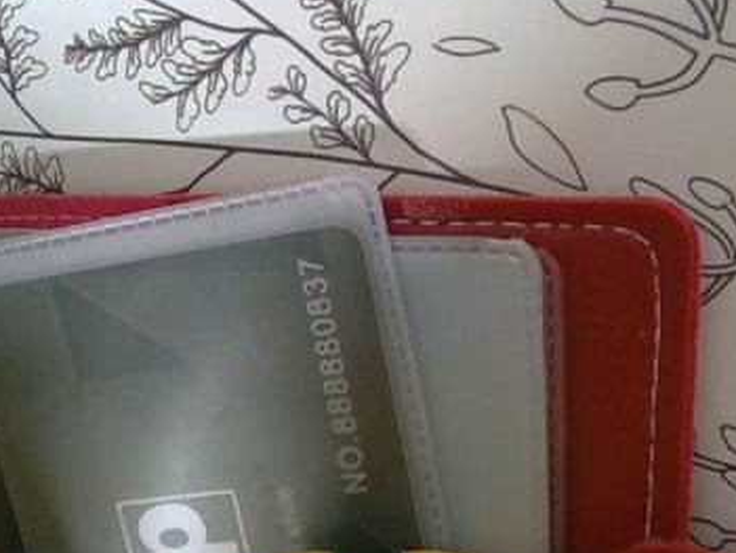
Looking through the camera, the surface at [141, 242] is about 9.0cm away.
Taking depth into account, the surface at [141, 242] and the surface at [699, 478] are 6.5cm apart.
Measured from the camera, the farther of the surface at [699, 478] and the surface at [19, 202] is the surface at [19, 202].
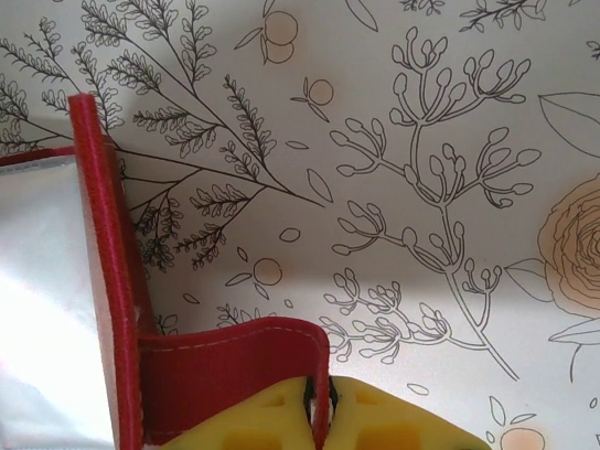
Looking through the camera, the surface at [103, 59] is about 13.0cm away.
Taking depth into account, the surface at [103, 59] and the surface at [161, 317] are 8.2cm apart.
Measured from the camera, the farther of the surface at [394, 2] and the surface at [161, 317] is the surface at [161, 317].
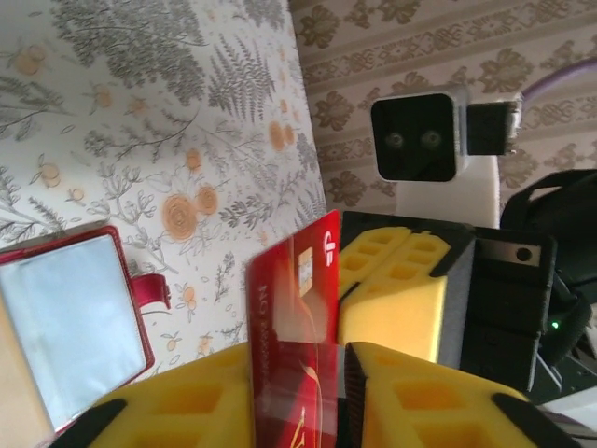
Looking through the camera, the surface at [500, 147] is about 15.8cm away.
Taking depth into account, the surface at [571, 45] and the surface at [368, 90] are 28.4cm apart.
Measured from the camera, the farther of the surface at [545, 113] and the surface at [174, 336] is the surface at [545, 113].
